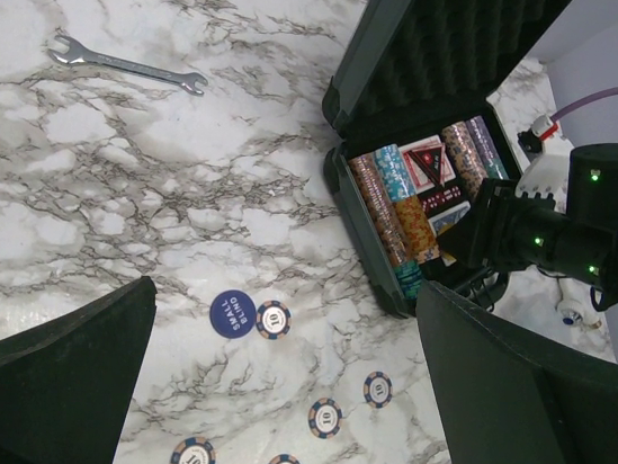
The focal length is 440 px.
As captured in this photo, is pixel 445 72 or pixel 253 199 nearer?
pixel 253 199

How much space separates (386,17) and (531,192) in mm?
238

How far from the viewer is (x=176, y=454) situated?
1.257 feet

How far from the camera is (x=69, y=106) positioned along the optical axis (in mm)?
406

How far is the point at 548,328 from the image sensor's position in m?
0.69

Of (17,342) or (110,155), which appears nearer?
(17,342)

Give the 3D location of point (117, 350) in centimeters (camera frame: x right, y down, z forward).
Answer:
(-5.3, 3.3, 12.0)

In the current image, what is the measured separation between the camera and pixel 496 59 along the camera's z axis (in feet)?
1.98

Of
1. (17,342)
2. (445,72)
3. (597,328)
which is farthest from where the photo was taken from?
(597,328)

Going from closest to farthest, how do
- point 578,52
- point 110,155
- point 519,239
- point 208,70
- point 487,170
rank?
point 110,155 → point 519,239 → point 208,70 → point 487,170 → point 578,52

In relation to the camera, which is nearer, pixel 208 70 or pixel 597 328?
pixel 208 70

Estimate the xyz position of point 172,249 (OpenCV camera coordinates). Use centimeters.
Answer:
(-13.2, 1.7, 42.5)

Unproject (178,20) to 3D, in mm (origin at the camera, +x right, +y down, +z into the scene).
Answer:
(-145, -234, 486)

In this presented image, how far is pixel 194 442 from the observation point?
0.39m

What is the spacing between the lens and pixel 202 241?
44.1 centimetres

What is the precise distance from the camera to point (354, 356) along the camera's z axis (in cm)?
50.1

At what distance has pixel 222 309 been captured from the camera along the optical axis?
0.43 m

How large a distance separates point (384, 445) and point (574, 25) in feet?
2.57

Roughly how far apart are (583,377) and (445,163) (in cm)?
57.8

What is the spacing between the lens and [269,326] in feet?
1.50

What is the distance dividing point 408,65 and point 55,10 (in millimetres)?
360

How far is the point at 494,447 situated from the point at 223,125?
445 mm
